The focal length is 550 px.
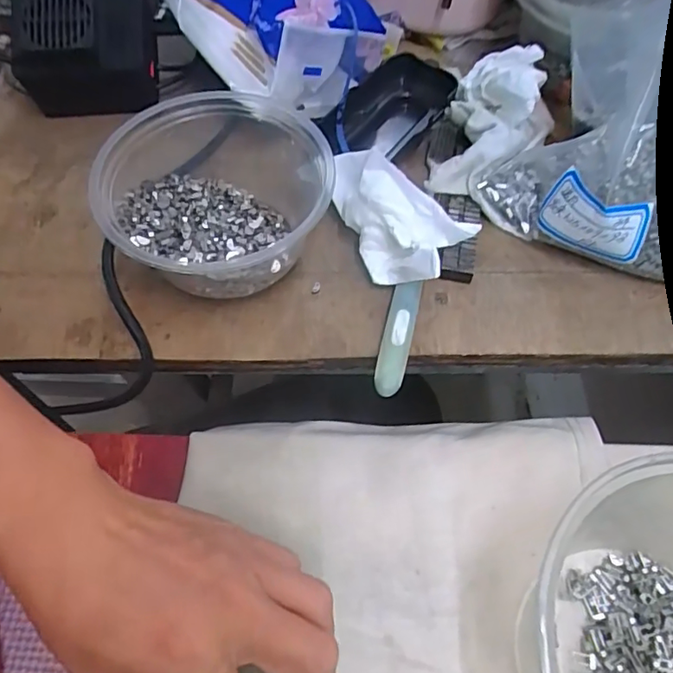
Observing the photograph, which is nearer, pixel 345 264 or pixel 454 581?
pixel 454 581

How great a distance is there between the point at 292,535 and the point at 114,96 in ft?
0.92

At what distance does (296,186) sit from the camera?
0.34 m

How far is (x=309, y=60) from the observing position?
0.30 metres

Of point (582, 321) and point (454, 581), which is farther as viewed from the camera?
point (582, 321)

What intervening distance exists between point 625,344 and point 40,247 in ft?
1.07

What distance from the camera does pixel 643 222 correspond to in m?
0.27

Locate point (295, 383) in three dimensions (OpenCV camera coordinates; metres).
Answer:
(-0.034, 0.039, 0.455)

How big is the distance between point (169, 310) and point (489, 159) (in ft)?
0.64

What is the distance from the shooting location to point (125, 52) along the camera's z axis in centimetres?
33.1

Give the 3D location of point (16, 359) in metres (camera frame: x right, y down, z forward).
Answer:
(-0.161, 0.012, 0.276)

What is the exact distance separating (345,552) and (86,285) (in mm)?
195

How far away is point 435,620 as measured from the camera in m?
0.24

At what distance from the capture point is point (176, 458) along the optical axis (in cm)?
29.1

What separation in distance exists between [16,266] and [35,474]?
0.14 meters

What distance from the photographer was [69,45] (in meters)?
0.31

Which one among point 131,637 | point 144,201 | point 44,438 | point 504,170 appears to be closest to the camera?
point 131,637

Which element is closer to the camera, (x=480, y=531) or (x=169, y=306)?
(x=480, y=531)

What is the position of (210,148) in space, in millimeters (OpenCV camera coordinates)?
(-78, -117, 340)

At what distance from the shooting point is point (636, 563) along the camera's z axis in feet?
0.86

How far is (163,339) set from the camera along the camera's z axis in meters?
0.28

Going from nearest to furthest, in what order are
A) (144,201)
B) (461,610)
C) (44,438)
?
(44,438) → (461,610) → (144,201)

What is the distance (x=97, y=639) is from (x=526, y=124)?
0.34 meters
